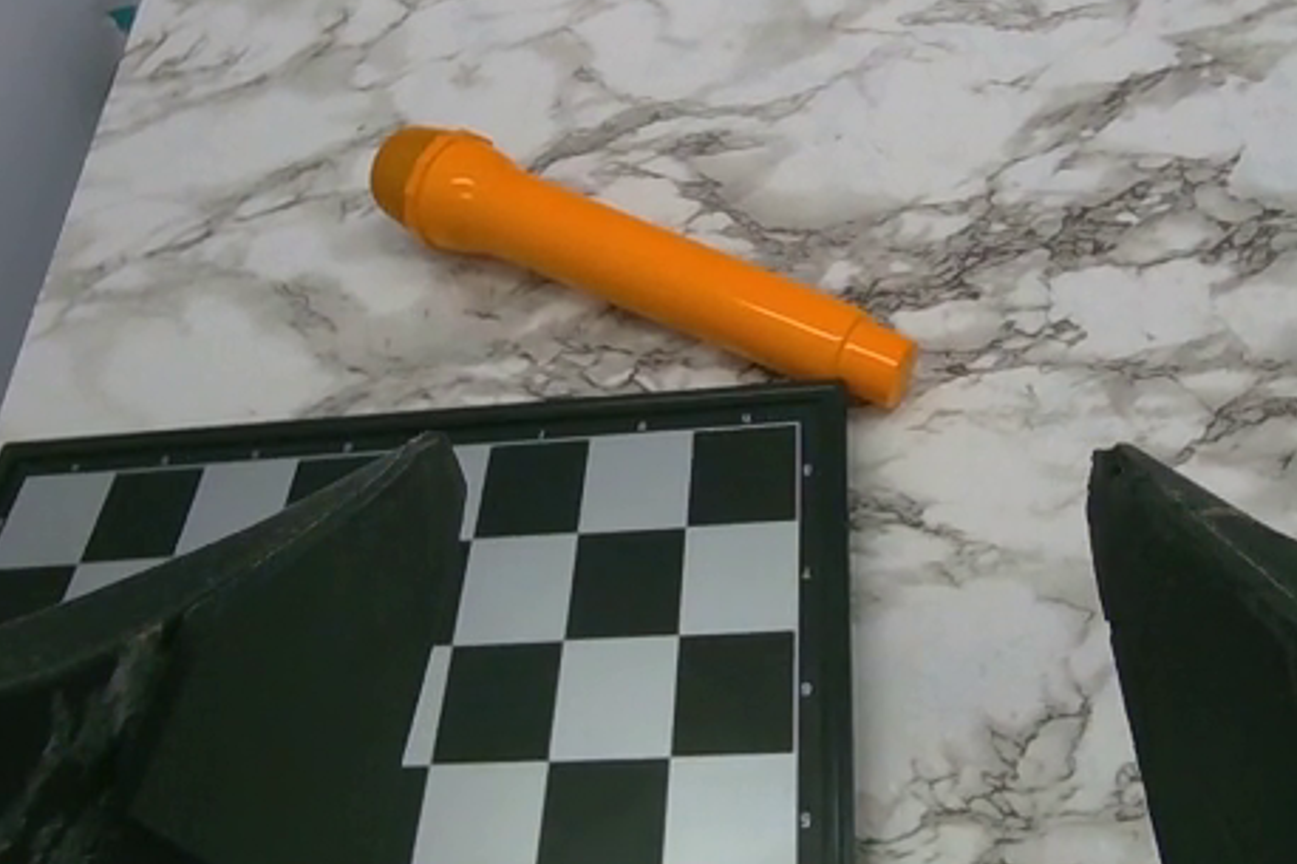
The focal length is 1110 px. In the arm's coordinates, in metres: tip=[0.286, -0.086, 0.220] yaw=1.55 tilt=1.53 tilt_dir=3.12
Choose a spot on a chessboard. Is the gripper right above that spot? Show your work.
Chessboard: pixel (618, 814)
Going straight down, the gripper lands at: (892, 840)
Error right in the image ≈ -0.074 m
Error up in the image ≈ 0.004 m
Image right, in the arm's axes = (cos(yaw), sin(yaw)) = (cos(1.55), sin(1.55)) = (0.021, 1.000)
Image up, in the arm's axes = (-sin(yaw), cos(yaw)) = (-1.000, 0.021)
Move = error right × image right + error up × image up = -0.074 × (0.021, 1.000) + 0.004 × (-1.000, 0.021) = (-0.006, -0.074) m
New position = tip + move = (0.286, -0.086) + (-0.006, -0.074) = (0.280, -0.160) m
Length of the move = √((-0.006)² + (-0.074)²) = 0.074 m
Lined up (within 0.02 m)? 0.074 ≥ 0.02, so no
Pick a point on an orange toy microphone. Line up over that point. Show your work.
Orange toy microphone: pixel (443, 182)
Going straight down, the gripper lands at: (892, 840)
Error right in the image ≈ -0.159 m
Error up in the image ≈ 0.230 m
Image right, in the arm's axes = (cos(yaw), sin(yaw)) = (cos(1.55), sin(1.55)) = (0.021, 1.000)
Image up, in the arm's axes = (-sin(yaw), cos(yaw)) = (-1.000, 0.021)
Move = error right × image right + error up × image up = -0.159 × (0.021, 1.000) + 0.230 × (-1.000, 0.021) = (-0.233, -0.154) m
New position = tip + move = (0.286, -0.086) + (-0.233, -0.154) = (0.053, -0.240) m
Length of the move = √((-0.233)² + (-0.154)²) = 0.279 m
Already lined up (within 0.02 m)? 0.279 ≥ 0.02, so no
